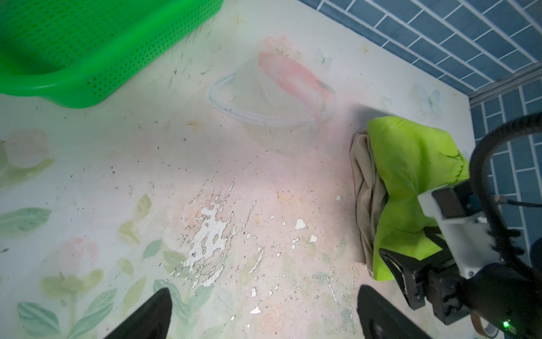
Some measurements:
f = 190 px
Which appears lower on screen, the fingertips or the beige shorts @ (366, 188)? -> the fingertips
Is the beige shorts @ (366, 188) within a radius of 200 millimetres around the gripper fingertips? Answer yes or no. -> no
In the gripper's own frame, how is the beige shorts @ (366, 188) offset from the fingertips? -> right by 211 millimetres, down by 93 millimetres, forward by 276 millimetres
